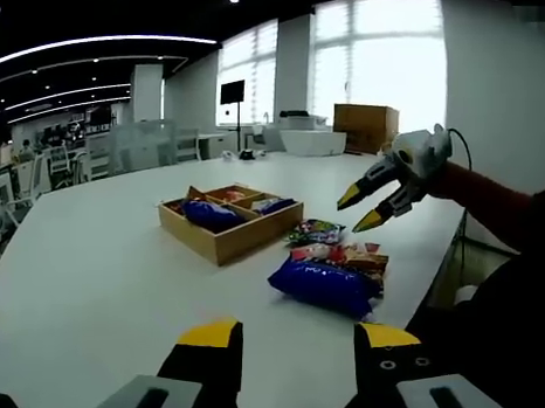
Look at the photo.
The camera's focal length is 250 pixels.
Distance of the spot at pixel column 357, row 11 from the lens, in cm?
Roughly 213.1 centimetres.
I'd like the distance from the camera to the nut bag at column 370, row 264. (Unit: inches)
Roughly 11.9 inches.
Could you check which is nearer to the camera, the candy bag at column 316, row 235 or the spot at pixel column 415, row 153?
The spot at pixel column 415, row 153.
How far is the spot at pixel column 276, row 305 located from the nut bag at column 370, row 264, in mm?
Roughly 138 millimetres.
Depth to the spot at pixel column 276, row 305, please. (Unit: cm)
Roughly 25.8 centimetres.
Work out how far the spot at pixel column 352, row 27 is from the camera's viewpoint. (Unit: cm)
Roughly 225.0 centimetres.
